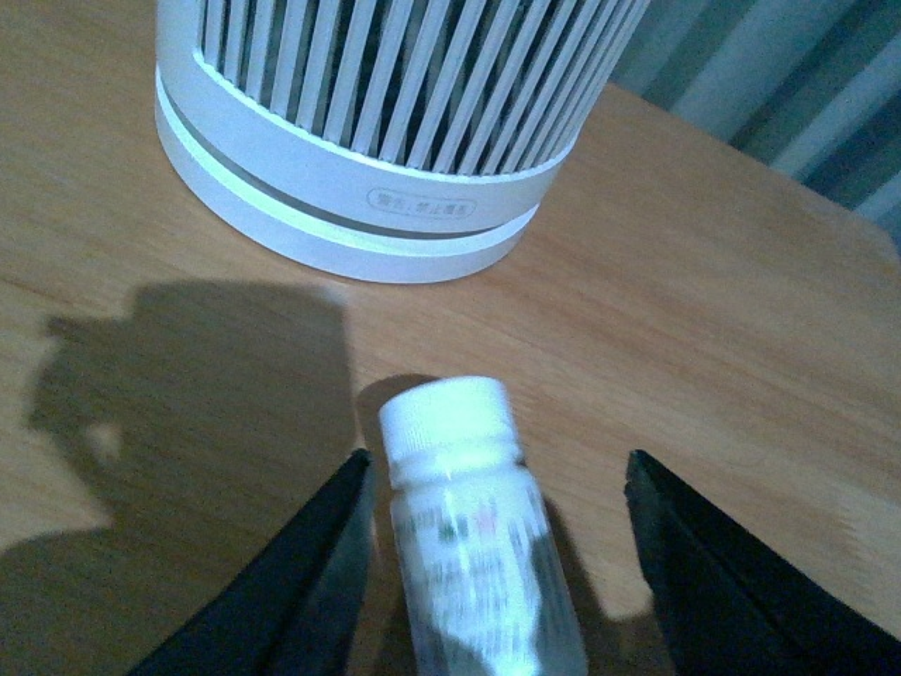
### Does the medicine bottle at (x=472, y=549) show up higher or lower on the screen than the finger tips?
lower

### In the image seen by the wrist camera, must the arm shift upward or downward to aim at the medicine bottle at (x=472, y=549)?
down

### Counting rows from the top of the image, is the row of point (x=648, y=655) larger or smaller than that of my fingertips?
larger

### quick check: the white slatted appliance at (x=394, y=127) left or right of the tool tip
left

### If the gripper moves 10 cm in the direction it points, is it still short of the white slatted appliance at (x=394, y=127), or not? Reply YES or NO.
NO

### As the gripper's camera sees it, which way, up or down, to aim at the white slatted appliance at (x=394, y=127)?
up

